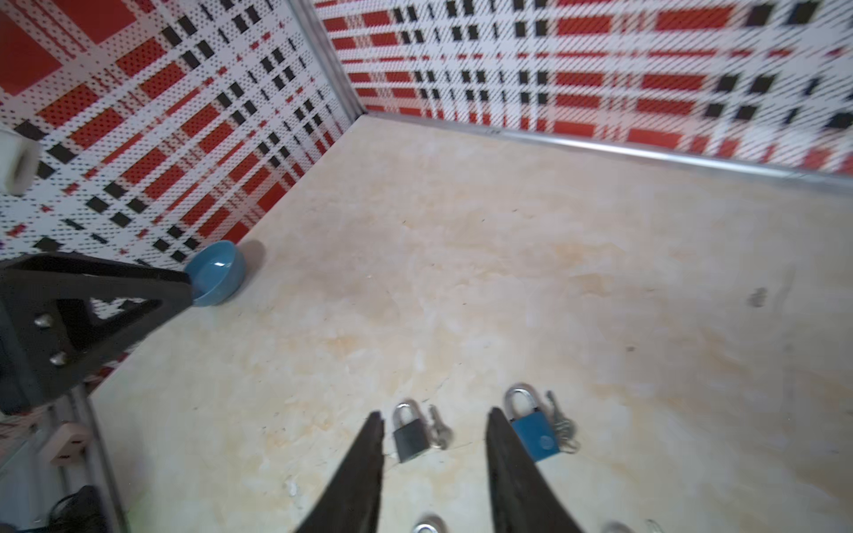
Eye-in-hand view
(1) Self-check: in my camera frame, up or down to aim at the small black padlock at 410,435?
1. up 2. down
Solution: 2. down
(2) If the gripper moves 15 centimeters in the direction it points, is it still short of the blue padlock at 534,430, or not?
1. Yes 2. No
Solution: 2. No
(3) Tell me how much farther the gripper must advance to line up with the small black padlock at 410,435.
1. 24 centimeters 2. 14 centimeters
Solution: 2. 14 centimeters
(4) how much to nudge the hand left or right for the blue padlock at 534,430
1. right by 10 centimeters 2. left by 10 centimeters
Solution: 1. right by 10 centimeters
(5) Do I correct left or right to get aligned with the small black padlock at 410,435?
1. left 2. right
Solution: 1. left
